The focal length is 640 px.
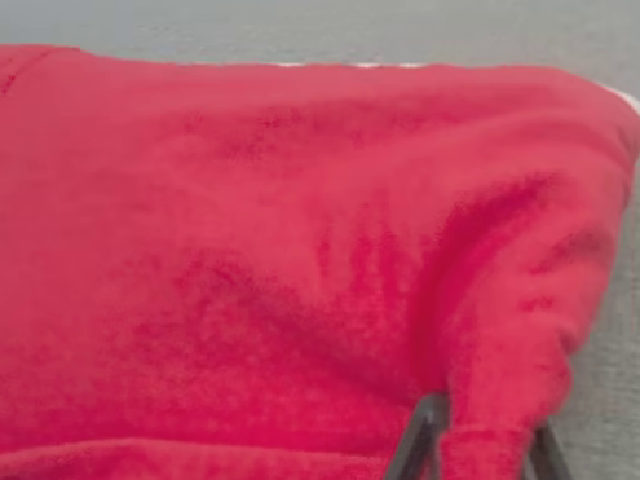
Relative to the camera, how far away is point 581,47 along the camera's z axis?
22.8cm

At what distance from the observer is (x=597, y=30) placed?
236mm

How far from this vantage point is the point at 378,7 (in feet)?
1.002

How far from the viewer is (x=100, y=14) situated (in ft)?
1.300

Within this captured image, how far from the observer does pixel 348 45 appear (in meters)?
0.274

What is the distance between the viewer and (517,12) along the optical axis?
0.871 ft
